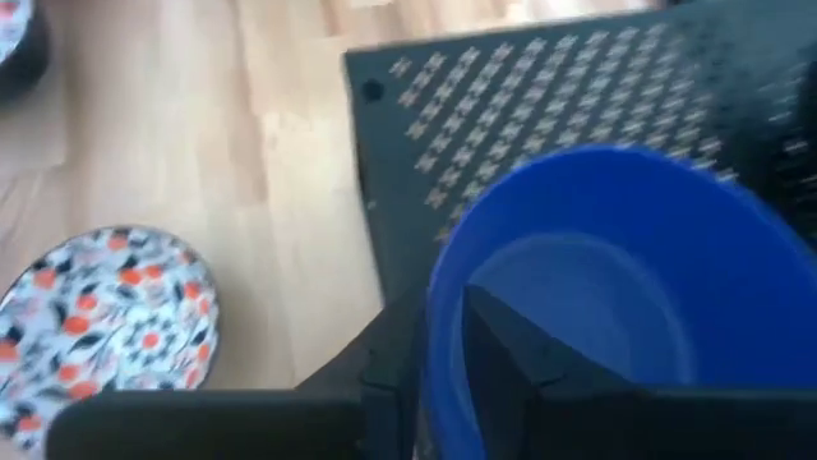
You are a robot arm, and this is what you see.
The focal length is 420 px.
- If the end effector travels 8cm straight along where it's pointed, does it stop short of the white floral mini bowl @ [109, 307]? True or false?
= true
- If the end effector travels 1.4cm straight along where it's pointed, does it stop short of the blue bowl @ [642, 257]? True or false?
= true
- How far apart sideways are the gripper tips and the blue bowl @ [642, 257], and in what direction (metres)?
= right by 0.067
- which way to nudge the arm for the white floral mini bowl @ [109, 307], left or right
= left
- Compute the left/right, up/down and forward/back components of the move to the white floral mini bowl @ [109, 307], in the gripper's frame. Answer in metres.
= left by 0.198, down by 0.079 and forward by 0.131
